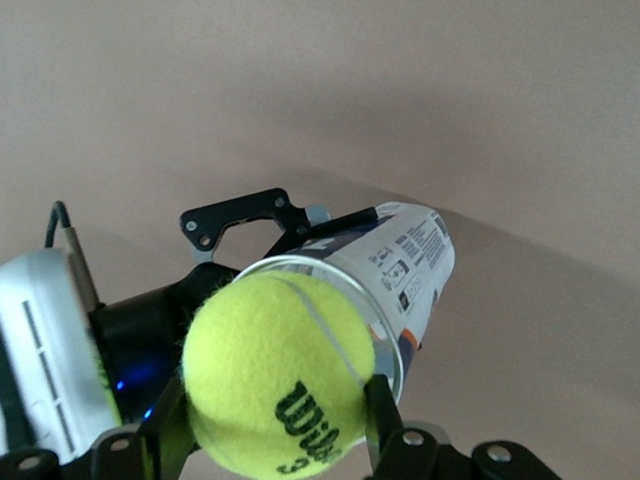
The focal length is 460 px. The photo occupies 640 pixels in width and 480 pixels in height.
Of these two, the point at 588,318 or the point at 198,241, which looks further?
the point at 588,318

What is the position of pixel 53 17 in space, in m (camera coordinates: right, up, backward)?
(-0.282, 0.236, -0.465)

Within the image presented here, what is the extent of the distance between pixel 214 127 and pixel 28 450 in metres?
0.342

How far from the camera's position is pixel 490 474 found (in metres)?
0.101

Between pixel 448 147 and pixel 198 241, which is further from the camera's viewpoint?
pixel 448 147

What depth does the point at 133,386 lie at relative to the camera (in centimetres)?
20.7

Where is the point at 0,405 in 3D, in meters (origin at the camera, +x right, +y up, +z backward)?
(-0.111, -0.058, -0.156)

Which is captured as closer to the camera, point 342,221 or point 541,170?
point 342,221

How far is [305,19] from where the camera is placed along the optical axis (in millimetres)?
350

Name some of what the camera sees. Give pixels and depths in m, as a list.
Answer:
- ball [278, 374]: 0.122 m
- can [406, 262]: 0.201 m

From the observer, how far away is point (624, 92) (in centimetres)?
27.7

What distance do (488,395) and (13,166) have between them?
58.7 cm

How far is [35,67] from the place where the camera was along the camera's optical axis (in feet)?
1.619

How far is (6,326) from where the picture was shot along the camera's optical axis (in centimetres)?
15.3

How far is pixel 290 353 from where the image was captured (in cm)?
12.5

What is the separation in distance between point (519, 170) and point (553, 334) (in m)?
0.121

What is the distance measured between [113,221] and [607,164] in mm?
461

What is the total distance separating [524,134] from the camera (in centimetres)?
30.6
